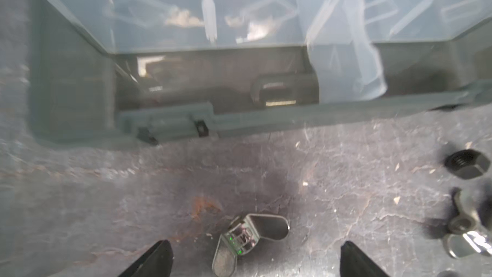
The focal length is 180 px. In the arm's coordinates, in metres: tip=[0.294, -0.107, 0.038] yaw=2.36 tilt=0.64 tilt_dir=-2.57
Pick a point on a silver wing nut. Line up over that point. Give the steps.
Silver wing nut: pixel (250, 236)
Going straight down, the gripper lands at: (244, 236)
Offset right in the image ≈ 0.004 m
Offset up in the image ≈ -0.001 m
Image right, in the arm's axes = (cos(yaw), sin(yaw)) = (cos(2.36), sin(2.36)) = (-0.710, 0.704)
Image up, in the arm's axes = (-sin(yaw), cos(yaw)) = (-0.704, -0.710)
Move = offset right * image right + offset up * image up = 0.004 * (-0.710, 0.704) + (-0.001) * (-0.704, -0.710) = (-0.002, 0.004) m
Goal = tip + move = (0.294, -0.107) + (-0.002, 0.004) = (0.292, -0.103) m
Distance to move = sqrt((-0.002)^2 + 0.004^2) = 0.004 m
Lined up already (within 0.02 m)? 0.004 < 0.02, so yes
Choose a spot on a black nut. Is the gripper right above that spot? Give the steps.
Black nut: pixel (467, 164)
Going straight down, the gripper lands at: (244, 236)
Offset right in the image ≈ 0.168 m
Offset up in the image ≈ 0.045 m
Image right, in the arm's axes = (cos(yaw), sin(yaw)) = (cos(2.36), sin(2.36)) = (-0.710, 0.704)
Image up, in the arm's axes = (-sin(yaw), cos(yaw)) = (-0.704, -0.710)
Move = offset right * image right + offset up * image up = 0.168 * (-0.710, 0.704) + 0.045 * (-0.704, -0.710) = (-0.151, 0.086) m
Goal = tip + move = (0.294, -0.107) + (-0.151, 0.086) = (0.143, -0.021) m
Distance to move = sqrt((-0.151)^2 + 0.086^2) = 0.174 m
Lined up (within 0.02 m)? 0.174 >= 0.02, so no
